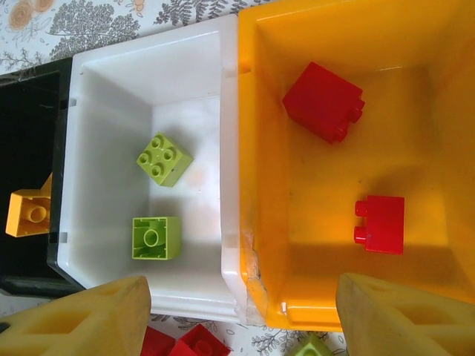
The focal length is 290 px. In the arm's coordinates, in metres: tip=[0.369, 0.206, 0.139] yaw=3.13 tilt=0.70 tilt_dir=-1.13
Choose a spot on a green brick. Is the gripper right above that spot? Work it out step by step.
Green brick: at (164, 159)
Spot straight below the gripper: (300, 256)
Error right in the image ≈ -0.098 m
Error up in the image ≈ 0.073 m
Image right, in the arm's axes = (cos(yaw), sin(yaw)) = (cos(3.13), sin(3.13)) = (-1.000, 0.012)
Image up, in the arm's axes = (-sin(yaw), cos(yaw)) = (-0.012, -1.000)
Move = error right × image right + error up × image up = -0.098 × (-1.000, 0.012) + 0.073 × (-0.012, -1.000) = (0.097, -0.074) m
Target = tip + move = (0.369, 0.206) + (0.097, -0.074) = (0.466, 0.132) m
Length of the move = √(0.097² + (-0.074)²) = 0.122 m
Lined up (within 0.02 m)? 0.122 ≥ 0.02, so no
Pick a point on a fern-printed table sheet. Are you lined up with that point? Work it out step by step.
Fern-printed table sheet: at (41, 31)
Spot straight below the gripper: (300, 256)
Error right in the image ≈ -0.284 m
Error up in the image ≈ 0.250 m
Image right, in the arm's axes = (cos(yaw), sin(yaw)) = (cos(3.13), sin(3.13)) = (-1.000, 0.012)
Image up, in the arm's axes = (-sin(yaw), cos(yaw)) = (-0.012, -1.000)
Move = error right × image right + error up × image up = -0.284 × (-1.000, 0.012) + 0.250 × (-0.012, -1.000) = (0.281, -0.253) m
Target = tip + move = (0.369, 0.206) + (0.281, -0.253) = (0.650, -0.047) m
Length of the move = √(0.281² + (-0.253)²) = 0.378 m
Lined up (within 0.02 m)? 0.378 ≥ 0.02, so no
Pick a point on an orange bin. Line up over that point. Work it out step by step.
Orange bin: at (406, 51)
Spot straight below the gripper: (300, 256)
Error right in the image ≈ 0.076 m
Error up in the image ≈ 0.126 m
Image right, in the arm's axes = (cos(yaw), sin(yaw)) = (cos(3.13), sin(3.13)) = (-1.000, 0.012)
Image up, in the arm's axes = (-sin(yaw), cos(yaw)) = (-0.012, -1.000)
Move = error right × image right + error up × image up = 0.076 × (-1.000, 0.012) + 0.126 × (-0.012, -1.000) = (-0.078, -0.125) m
Target = tip + move = (0.369, 0.206) + (-0.078, -0.125) = (0.291, 0.081) m
Length of the move = √((-0.078)² + (-0.125)²) = 0.147 m
Already lined up (within 0.02 m)? 0.147 ≥ 0.02, so no
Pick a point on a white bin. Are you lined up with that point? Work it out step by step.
White bin: at (168, 81)
Spot straight below the gripper: (300, 256)
Error right in the image ≈ -0.083 m
Error up in the image ≈ 0.127 m
Image right, in the arm's axes = (cos(yaw), sin(yaw)) = (cos(3.13), sin(3.13)) = (-1.000, 0.012)
Image up, in the arm's axes = (-sin(yaw), cos(yaw)) = (-0.012, -1.000)
Move = error right × image right + error up × image up = -0.083 × (-1.000, 0.012) + 0.127 × (-0.012, -1.000) = (0.081, -0.128) m
Target = tip + move = (0.369, 0.206) + (0.081, -0.128) = (0.450, 0.078) m
Length of the move = √(0.081² + (-0.128)²) = 0.151 m
Lined up (within 0.02 m)? 0.151 ≥ 0.02, so no
